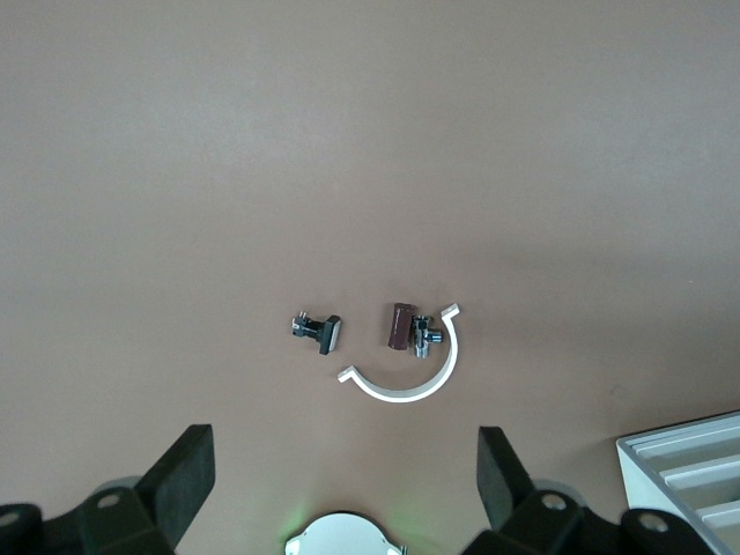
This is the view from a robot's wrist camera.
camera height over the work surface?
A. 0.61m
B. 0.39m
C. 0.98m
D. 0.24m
A
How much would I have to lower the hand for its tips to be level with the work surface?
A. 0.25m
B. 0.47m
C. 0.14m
B
